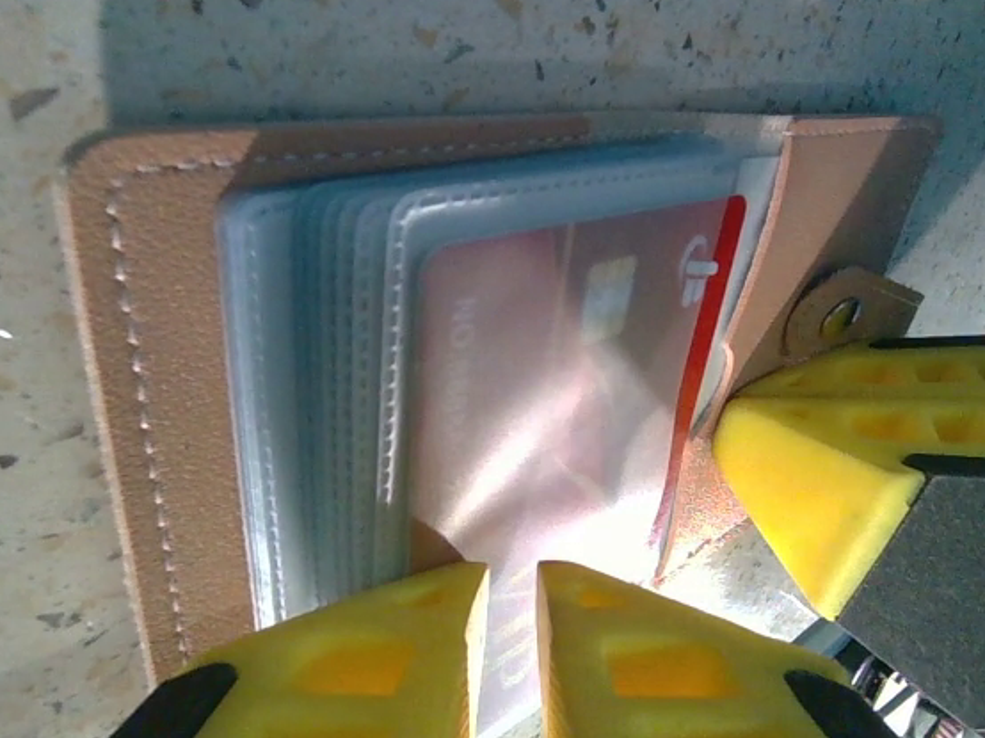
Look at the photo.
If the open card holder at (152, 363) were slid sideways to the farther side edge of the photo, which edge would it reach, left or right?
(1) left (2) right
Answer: 2
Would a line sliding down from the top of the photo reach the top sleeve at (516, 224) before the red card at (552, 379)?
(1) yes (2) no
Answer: 1
